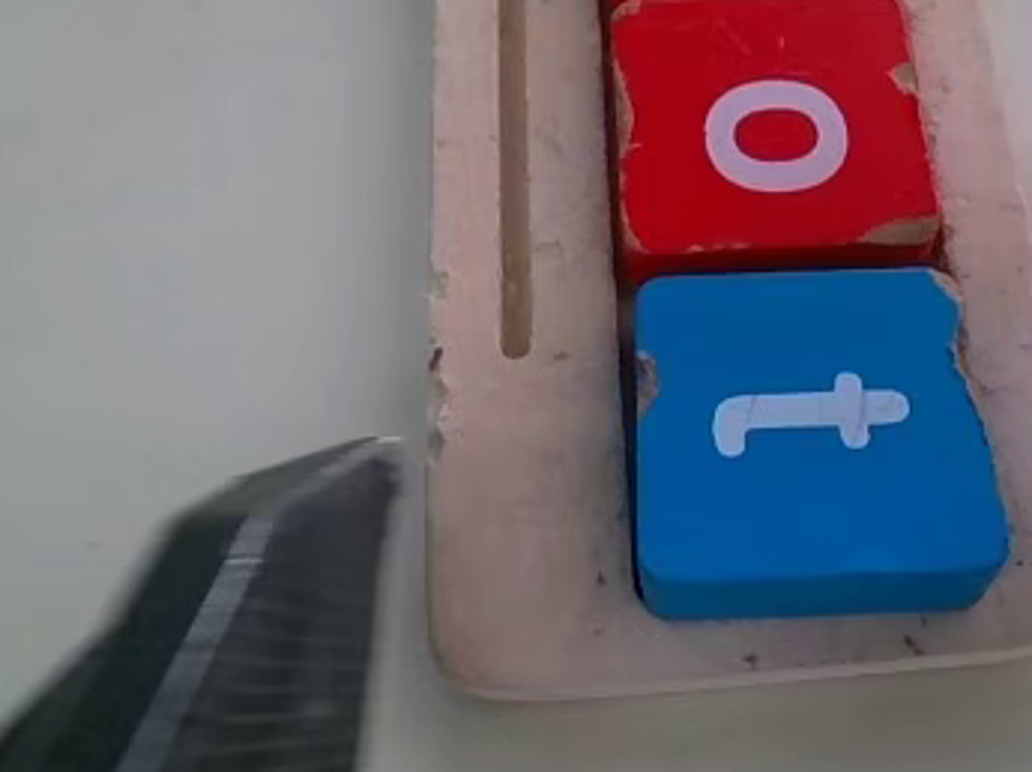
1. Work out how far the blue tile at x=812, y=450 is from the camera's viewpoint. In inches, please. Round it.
roughly 4in
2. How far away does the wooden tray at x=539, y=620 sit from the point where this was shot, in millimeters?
roughly 104mm
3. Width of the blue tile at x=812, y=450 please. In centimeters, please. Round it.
roughly 3cm
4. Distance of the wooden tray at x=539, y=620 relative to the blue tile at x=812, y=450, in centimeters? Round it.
roughly 3cm
